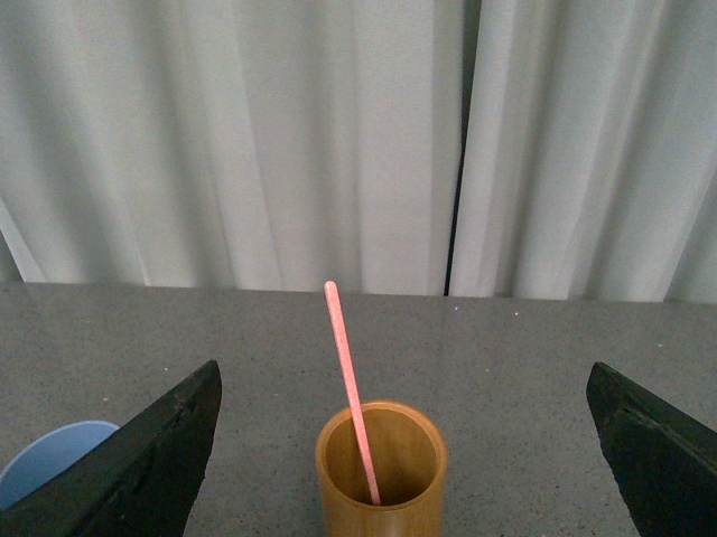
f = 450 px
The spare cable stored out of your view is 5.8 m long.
Which would the camera see as farther away: the holder seen at column 333, row 501 or the surface at column 577, row 291? Reply in plain English.

Between the holder seen at column 333, row 501 and the surface at column 577, row 291, the one lying at greater depth is the surface at column 577, row 291.

Is the chopstick seen at column 350, row 392 out past 60 centimeters from the camera? True or false?

False.

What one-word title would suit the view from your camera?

Tabletop

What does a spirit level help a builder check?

A spirit level helps a builder check whether a surface is perfectly horizontal or vertical.

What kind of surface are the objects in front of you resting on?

A dark grey, speckled flat surface

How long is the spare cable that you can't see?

The spare cable is 5.8 m long.

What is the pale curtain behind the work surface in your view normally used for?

A curtain is normally used to block light or screen off an area.

